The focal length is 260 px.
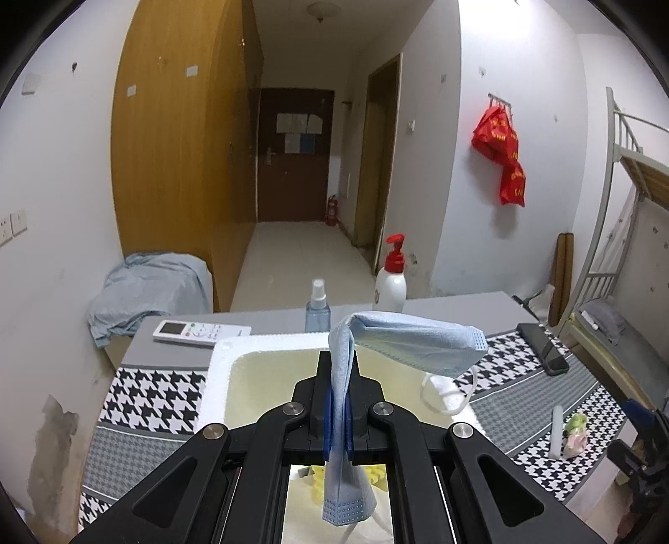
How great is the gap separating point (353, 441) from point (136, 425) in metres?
0.357

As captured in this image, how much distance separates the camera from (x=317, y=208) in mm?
3745

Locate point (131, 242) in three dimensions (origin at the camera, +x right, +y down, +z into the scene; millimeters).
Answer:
(-1159, -279, 1100)

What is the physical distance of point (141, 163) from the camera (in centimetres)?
91.1

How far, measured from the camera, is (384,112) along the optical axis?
2.157 meters

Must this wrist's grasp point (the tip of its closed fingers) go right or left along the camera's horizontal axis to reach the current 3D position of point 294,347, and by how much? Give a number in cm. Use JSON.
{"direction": "left", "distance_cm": 3.2}

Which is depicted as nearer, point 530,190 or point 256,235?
point 530,190

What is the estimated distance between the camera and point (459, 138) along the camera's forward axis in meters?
1.078

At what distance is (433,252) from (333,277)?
1052mm

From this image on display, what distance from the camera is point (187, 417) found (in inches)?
10.77

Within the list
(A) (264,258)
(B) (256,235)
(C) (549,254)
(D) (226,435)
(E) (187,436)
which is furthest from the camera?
(B) (256,235)

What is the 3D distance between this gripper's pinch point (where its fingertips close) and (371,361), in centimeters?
8.7

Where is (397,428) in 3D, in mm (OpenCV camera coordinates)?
(17, 39, 65)

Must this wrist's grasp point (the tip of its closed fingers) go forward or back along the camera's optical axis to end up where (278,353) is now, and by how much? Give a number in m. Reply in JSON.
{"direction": "forward", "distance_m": 0.059}

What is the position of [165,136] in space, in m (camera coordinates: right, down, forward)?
(-0.836, -0.760, 0.883)

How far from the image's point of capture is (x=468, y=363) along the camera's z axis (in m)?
0.117

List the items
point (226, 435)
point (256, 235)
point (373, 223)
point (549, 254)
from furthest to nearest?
point (256, 235) > point (373, 223) > point (549, 254) > point (226, 435)

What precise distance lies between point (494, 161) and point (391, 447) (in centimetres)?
158.7

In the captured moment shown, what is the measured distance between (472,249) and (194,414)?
5.337 ft

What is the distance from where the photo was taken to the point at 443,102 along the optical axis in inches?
43.42

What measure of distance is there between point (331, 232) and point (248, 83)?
2183mm

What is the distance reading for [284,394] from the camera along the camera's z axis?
0.683 ft

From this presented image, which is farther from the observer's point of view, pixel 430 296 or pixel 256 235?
pixel 256 235

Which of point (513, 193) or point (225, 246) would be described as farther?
point (225, 246)

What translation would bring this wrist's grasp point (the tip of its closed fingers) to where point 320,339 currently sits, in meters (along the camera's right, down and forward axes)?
(-0.012, 0.003, 0.072)

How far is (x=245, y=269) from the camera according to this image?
91.89 inches

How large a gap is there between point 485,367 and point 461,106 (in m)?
1.320
